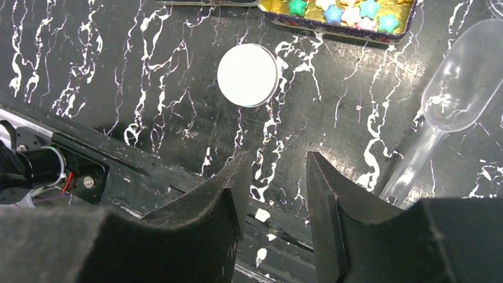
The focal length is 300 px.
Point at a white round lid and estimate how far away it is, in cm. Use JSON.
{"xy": [247, 68], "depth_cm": 40.0}
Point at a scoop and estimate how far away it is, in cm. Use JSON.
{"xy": [474, 68], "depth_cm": 33.7}
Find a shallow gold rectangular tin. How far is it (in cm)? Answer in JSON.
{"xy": [278, 3], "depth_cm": 38.6}
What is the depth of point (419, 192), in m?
0.364
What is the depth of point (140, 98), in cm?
45.9
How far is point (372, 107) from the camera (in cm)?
37.2
